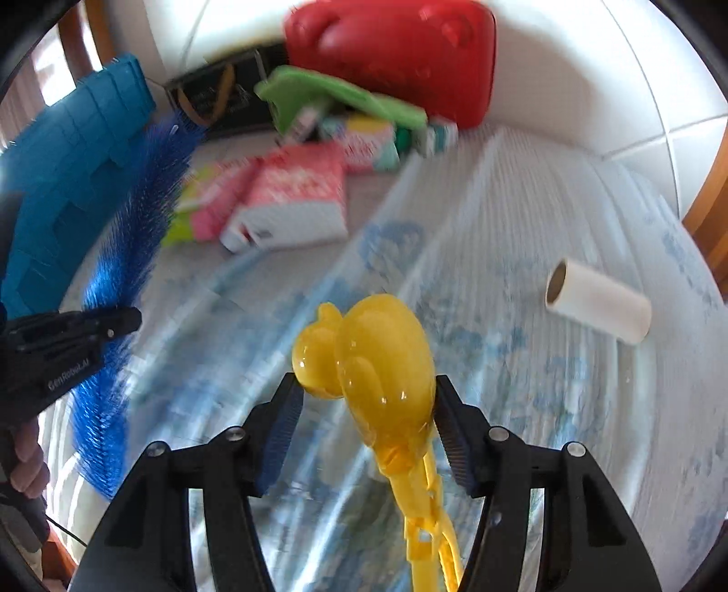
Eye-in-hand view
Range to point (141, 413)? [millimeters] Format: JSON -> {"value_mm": 170}
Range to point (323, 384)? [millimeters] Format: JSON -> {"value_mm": 98}
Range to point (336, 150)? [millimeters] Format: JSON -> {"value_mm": 254}
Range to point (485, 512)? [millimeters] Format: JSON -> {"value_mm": 48}
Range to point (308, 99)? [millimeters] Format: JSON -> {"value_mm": 269}
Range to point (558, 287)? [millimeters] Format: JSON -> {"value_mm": 181}
